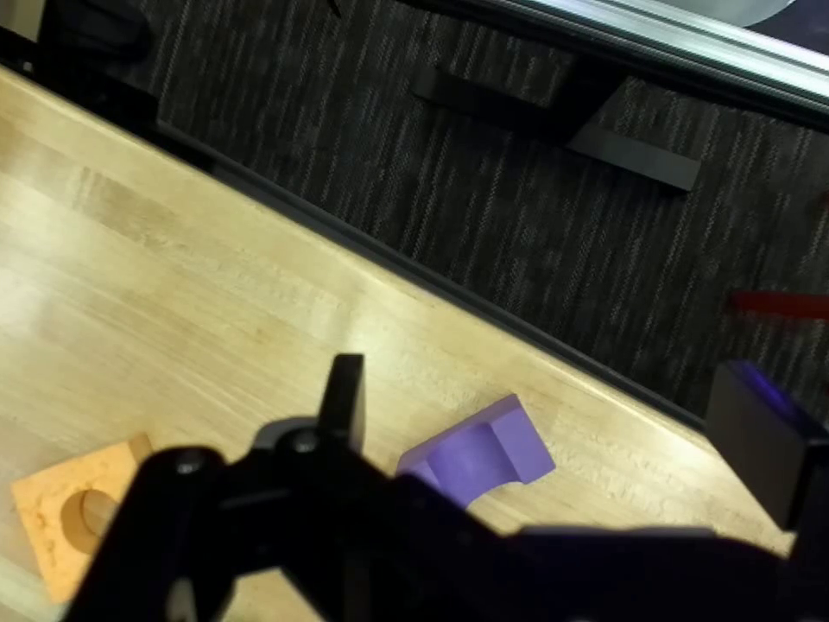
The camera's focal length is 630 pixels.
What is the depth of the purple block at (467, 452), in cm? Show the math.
Physical span: about 4.0 cm
Edges: (453, 426), (489, 491)
Apparent span = sqrt((489 - 453)^2 + (491 - 426)^2) = 74 px
Distance from the camera = focal length * physical span / apparent span = 630 * 4.0 / 74 = 34.1 cm
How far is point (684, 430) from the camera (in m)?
0.36
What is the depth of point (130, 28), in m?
1.27
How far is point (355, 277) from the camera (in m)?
0.37
